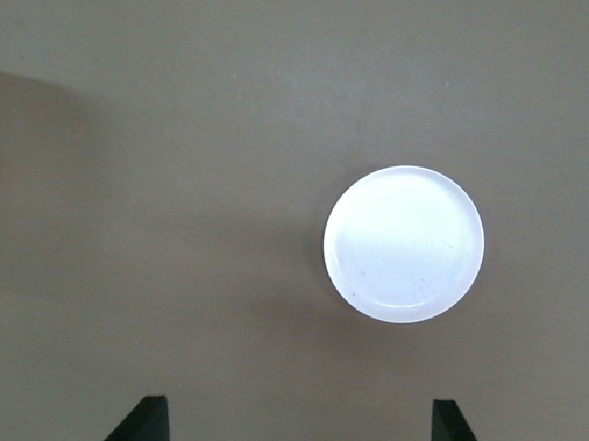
In order to align with the white plate at 402,244, should the arm translate left or right?
Right.

remaining end effector advance to the white plate at 402,244? Report lengths in cm.
36.9 cm.

Does the robot need to move its hand up or down, as its camera sees things, to point at the white plate at 402,244?
Up.

